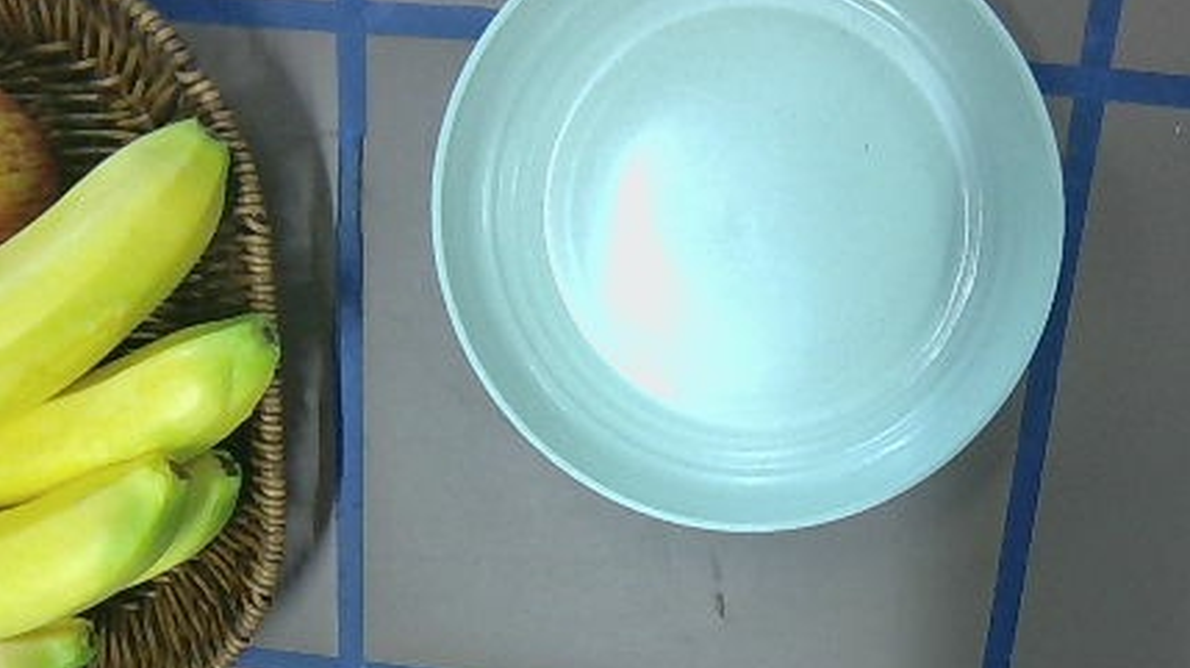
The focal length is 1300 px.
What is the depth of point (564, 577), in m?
0.474
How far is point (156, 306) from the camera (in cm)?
39.8
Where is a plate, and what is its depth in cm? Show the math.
Location: (747, 212)
Endpoints: (434, 212), (1061, 212)
Size in the image = 1061 - 434 = 627 px
True size ≈ 19.6 cm
Depth = focal length * true size / size in the image = 1300 * 19.6 / 627 = 40.6 cm
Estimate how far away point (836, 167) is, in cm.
41.8
